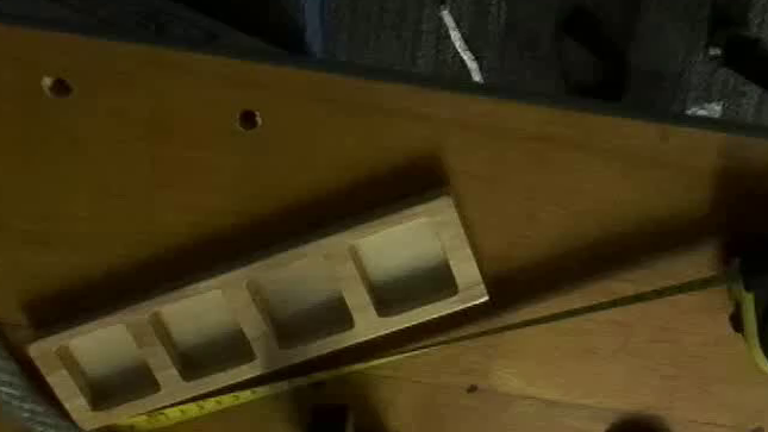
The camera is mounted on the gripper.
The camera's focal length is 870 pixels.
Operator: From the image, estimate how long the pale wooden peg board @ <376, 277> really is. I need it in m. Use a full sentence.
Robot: The real-world length of the pale wooden peg board @ <376, 277> comes to approximately 0.213 m.
